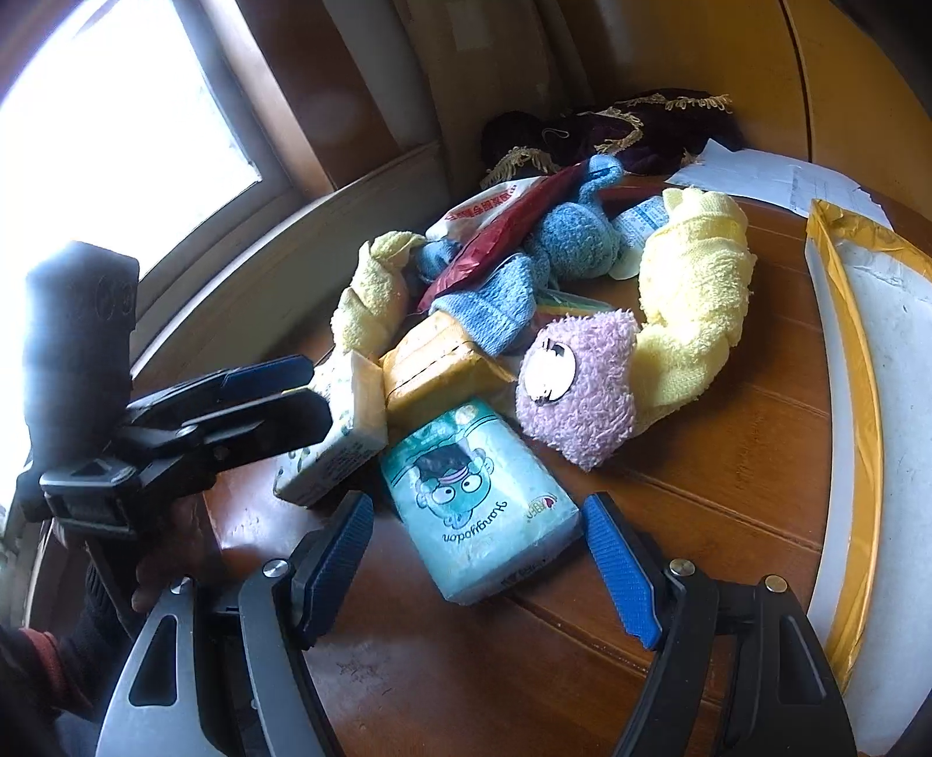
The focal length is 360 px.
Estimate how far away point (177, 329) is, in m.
0.23
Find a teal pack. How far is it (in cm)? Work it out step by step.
Pixel: (481, 501)
Opposite edges: (412, 541), (541, 461)
Apparent size = sqrt((541 - 412)**2 + (541 - 461)**2) = 152 px
Real size ~ 5.6 cm
Depth = focal length * real size / apparent size = 360 * 5.6 / 152 = 13.3 cm
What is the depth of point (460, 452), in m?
0.14
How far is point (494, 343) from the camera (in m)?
0.15
